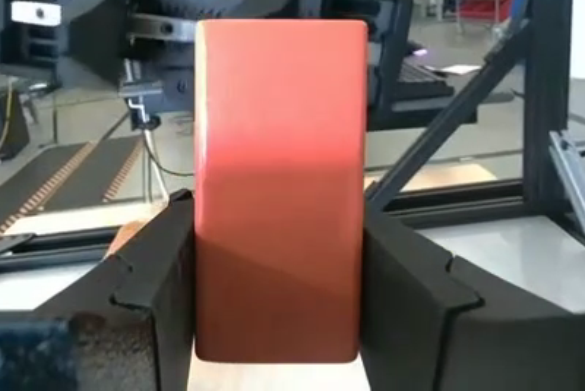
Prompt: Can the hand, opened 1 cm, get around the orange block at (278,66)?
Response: No

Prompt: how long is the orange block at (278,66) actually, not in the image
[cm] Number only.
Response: 6.0

